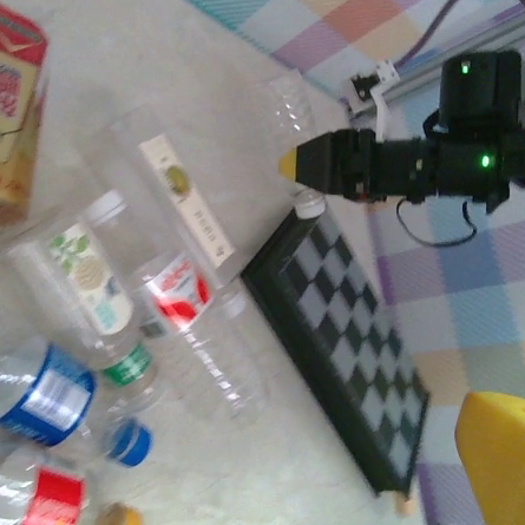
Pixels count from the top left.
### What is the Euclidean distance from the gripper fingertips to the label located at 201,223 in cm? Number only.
31

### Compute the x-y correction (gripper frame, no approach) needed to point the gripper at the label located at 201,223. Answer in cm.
left 2 / down 9

